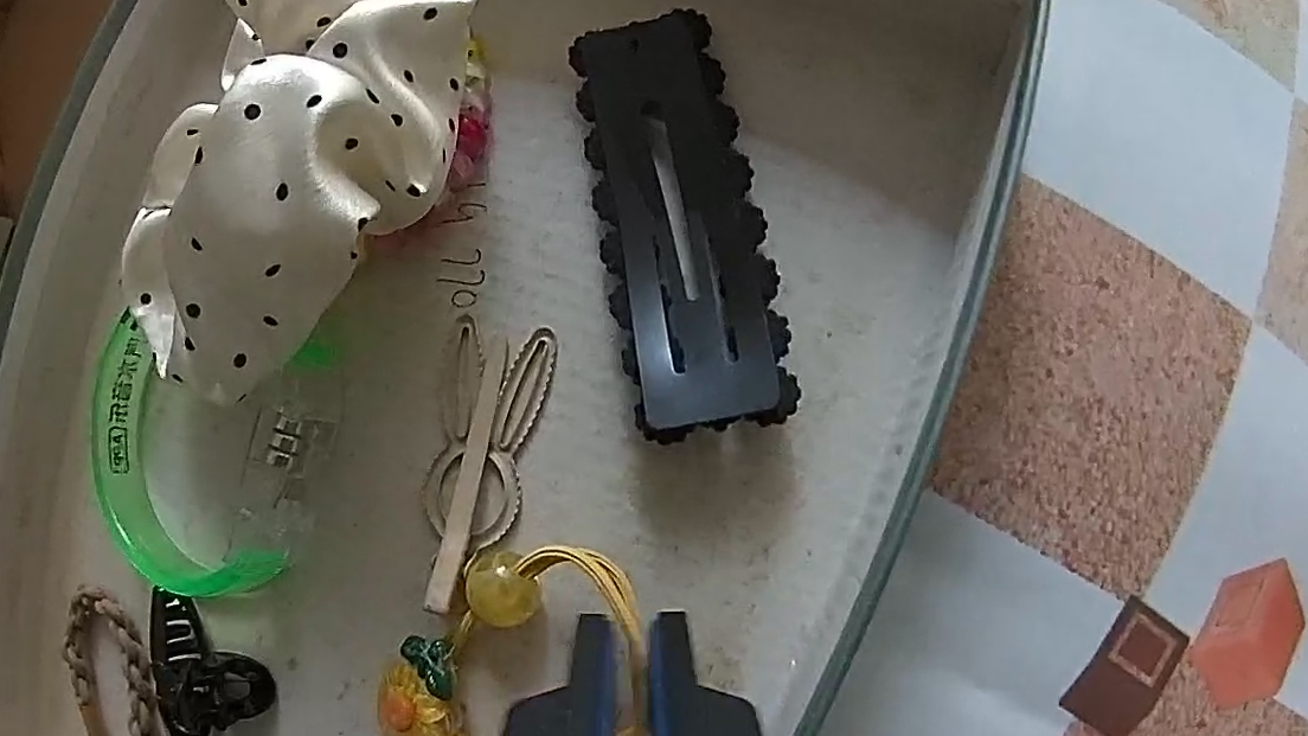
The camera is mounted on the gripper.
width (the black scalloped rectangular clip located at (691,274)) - 29 mm.
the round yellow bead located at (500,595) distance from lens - 126 mm.
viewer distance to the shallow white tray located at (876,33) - 115 mm.
